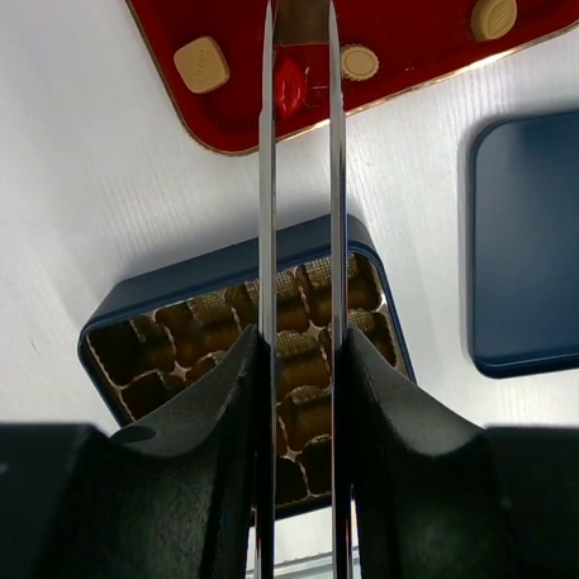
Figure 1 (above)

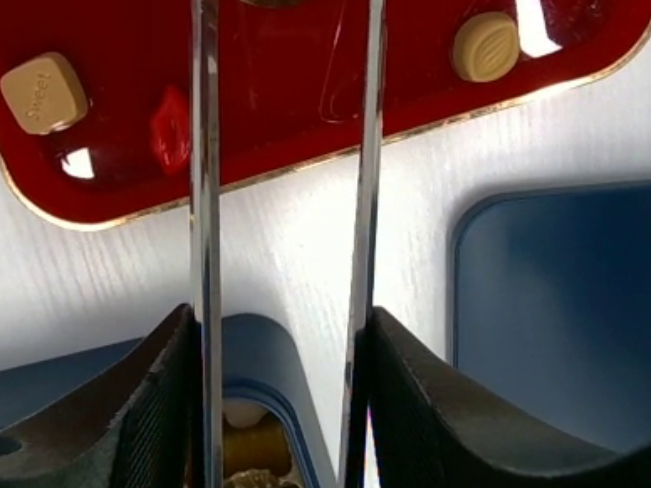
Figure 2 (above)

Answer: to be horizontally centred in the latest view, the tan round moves left.
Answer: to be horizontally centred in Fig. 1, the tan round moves left.
